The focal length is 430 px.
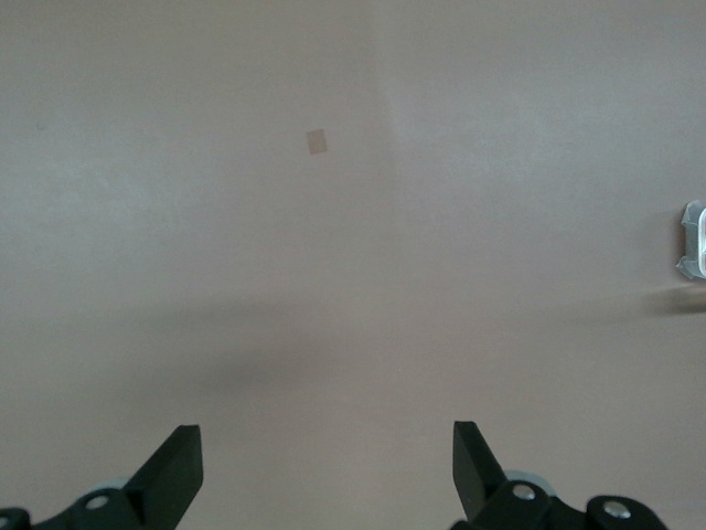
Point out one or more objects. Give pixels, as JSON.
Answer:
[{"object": "box", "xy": [693, 242]}]

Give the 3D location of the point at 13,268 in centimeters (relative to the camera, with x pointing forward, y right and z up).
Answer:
(59.2, -47.9, 0.1)

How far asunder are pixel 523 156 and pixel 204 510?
68.0cm

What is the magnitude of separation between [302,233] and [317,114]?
157 millimetres

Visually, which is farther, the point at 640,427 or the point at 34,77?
the point at 640,427

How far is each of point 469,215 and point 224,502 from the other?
21.50 inches

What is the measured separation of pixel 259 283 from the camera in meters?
0.587

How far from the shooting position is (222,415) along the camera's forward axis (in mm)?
613

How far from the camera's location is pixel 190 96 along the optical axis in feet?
1.832

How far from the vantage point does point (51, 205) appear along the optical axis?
58.0cm

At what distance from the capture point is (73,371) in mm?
609

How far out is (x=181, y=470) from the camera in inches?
5.27

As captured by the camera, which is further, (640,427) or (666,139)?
(640,427)

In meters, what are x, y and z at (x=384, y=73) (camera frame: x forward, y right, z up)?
(0.550, 0.036, 0.253)

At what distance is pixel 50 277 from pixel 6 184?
137mm

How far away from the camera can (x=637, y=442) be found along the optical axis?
1.983 ft

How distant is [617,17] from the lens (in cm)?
53.5

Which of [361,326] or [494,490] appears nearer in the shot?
[494,490]
